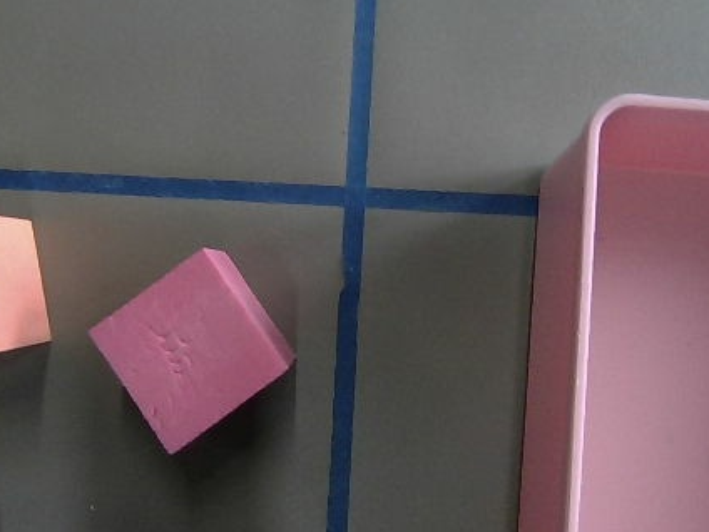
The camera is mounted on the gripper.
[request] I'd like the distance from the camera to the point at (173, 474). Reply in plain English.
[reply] From the lens, the point at (173, 474) is about 0.376m away.
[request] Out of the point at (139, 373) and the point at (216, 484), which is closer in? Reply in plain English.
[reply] Between the point at (139, 373) and the point at (216, 484), the one closer to the camera is the point at (139, 373).
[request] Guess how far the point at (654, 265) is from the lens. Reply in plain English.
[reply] Relative to the camera, the point at (654, 265) sits at a depth of 0.374m.
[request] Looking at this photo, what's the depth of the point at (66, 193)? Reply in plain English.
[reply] Relative to the camera, the point at (66, 193) sits at a depth of 0.375m.
